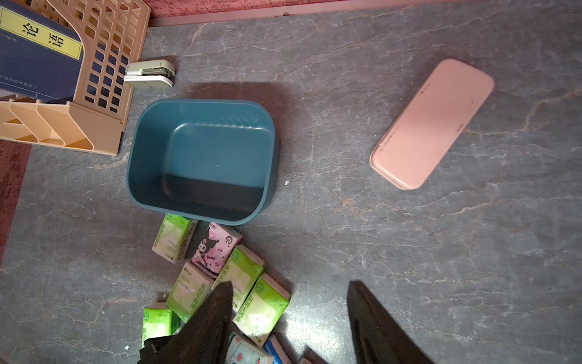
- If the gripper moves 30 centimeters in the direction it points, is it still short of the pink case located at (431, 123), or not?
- no
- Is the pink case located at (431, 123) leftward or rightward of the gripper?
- right
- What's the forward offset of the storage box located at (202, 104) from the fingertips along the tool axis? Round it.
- approx. 28 centimeters
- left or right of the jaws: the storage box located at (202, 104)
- left
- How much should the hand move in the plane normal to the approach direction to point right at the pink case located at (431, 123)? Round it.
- 18 centimeters to the right and 3 centimeters up
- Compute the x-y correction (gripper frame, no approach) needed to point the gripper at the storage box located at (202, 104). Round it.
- 14 centimeters to the left and 4 centimeters up
